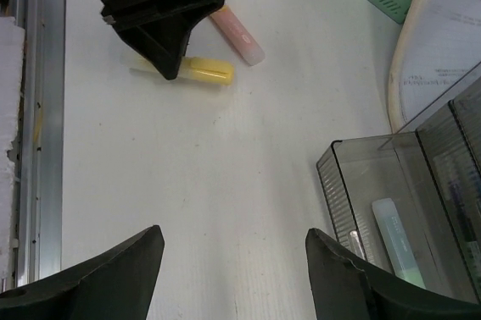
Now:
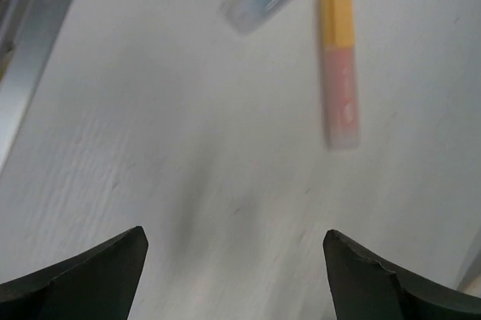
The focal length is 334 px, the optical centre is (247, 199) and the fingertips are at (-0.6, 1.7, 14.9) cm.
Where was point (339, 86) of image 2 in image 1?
[232, 28]
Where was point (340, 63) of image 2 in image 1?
[226, 17]
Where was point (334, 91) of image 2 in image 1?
[231, 32]
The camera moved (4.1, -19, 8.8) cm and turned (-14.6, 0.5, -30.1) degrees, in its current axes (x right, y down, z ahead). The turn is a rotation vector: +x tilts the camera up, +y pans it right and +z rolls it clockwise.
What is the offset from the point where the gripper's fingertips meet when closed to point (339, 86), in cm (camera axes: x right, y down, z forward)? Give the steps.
Same point in image 1: (232, 28)
Lens distortion: small
Corrected for the turn = (232, 28) rotated by (14.6, -0.5, 30.1) degrees = (355, -75)
Shift in y = -75 - 86 = -161 px
Pixels from centre = -75 - 199 = -274 px
Depth = (focal length * move down - pixels from centre * move ahead) / shift = (334 * (-19) - (-274) * 8.8) / (-161) = (-6346 - (-2411.2)) / (-161) = -3934.8 / (-161) = 24.4 cm
Right of the camera = (x - centre x) * depth / focal length = (339 - 247) * 24.4 / 334 = 6.7 cm
Down from the camera = (y - centre y) * depth / focal length = (86 - 199) * 24.4 / 334 = -8.3 cm
From the fingertips = (right, down, depth) - fingertips = (6.7, -8.3, 24.4) - (-0.6, 1.7, 14.9) = (7.3, -10.0, 9.5) cm
Between the fingers? no
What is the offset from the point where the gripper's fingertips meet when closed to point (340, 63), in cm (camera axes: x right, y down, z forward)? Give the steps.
Same point in image 1: (226, 17)
Lens distortion: small
Corrected for the turn = (226, 17) rotated by (14.6, -0.5, 30.1) degrees = (356, -93)
Shift in y = -93 - 63 = -156 px
Pixels from centre = -93 - 199 = -292 px
Depth = (focal length * move down - pixels from centre * move ahead) / shift = (334 * (-19) - (-292) * 8.8) / (-156) = (-6346 - (-2569.6)) / (-156) = -3776.4 / (-156) = 24.2 cm
Right of the camera: about 6.8 cm
Down from the camera: about -10.0 cm
From the fingertips = (right, down, depth) - fingertips = (6.8, -10.0, 24.2) - (-0.6, 1.7, 14.9) = (7.4, -11.7, 9.3) cm
Between the fingers? no
